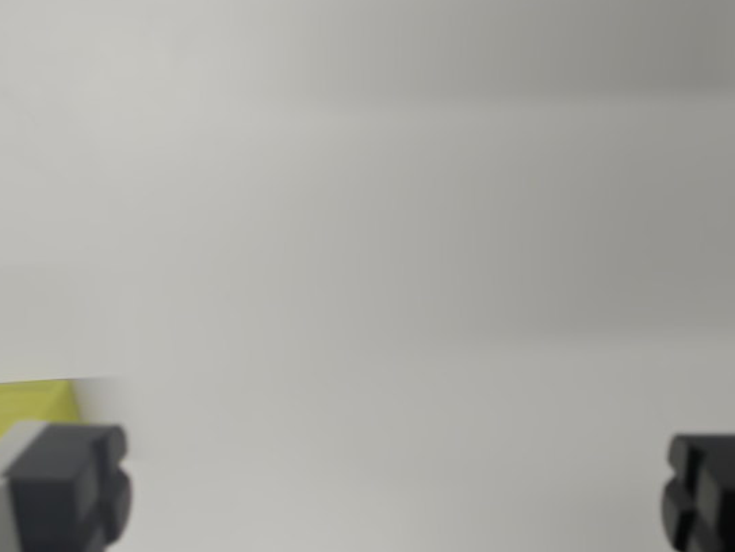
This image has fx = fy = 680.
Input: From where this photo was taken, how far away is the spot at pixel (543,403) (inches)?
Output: Approx. 15.0 in.
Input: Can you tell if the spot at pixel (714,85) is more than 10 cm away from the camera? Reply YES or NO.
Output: YES.
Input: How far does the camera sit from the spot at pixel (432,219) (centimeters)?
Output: Approx. 34.4 cm.
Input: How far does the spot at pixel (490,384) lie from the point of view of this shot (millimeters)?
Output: Approx. 377 mm.
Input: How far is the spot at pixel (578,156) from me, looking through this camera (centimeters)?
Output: Approx. 32.8 cm.
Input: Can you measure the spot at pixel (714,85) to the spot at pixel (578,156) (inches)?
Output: Approx. 2.7 in.
